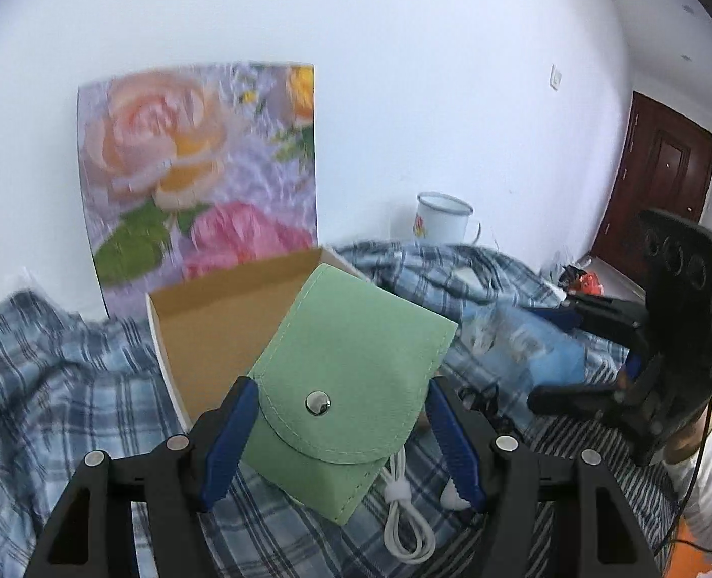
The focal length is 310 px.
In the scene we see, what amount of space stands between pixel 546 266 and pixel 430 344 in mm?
1874

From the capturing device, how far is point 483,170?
73.7 cm

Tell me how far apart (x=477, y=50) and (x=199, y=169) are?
2.119 ft

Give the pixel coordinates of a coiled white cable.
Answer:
(405,520)

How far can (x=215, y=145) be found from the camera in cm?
30.5

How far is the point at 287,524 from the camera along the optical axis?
172 millimetres

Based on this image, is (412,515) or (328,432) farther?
(412,515)

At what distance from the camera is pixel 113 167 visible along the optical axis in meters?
0.243

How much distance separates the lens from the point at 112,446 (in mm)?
179

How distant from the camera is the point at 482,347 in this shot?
172 mm

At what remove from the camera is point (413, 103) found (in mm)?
501

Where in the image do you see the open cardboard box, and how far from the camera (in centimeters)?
(221, 323), 32.6 centimeters

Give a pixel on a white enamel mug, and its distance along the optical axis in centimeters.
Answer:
(443, 220), 51.1 centimeters

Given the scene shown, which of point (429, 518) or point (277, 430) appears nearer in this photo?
point (277, 430)

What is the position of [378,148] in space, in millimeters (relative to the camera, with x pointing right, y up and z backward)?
(41, 251, -512)

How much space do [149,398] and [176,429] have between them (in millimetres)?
47

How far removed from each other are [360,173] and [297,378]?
465 millimetres

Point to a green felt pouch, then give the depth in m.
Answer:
(350, 384), 0.117 m

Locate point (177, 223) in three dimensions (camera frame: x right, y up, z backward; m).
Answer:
(-0.205, 0.078, -0.310)

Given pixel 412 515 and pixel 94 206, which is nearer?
pixel 412 515

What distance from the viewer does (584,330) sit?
7.23 inches

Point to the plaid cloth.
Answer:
(65,389)
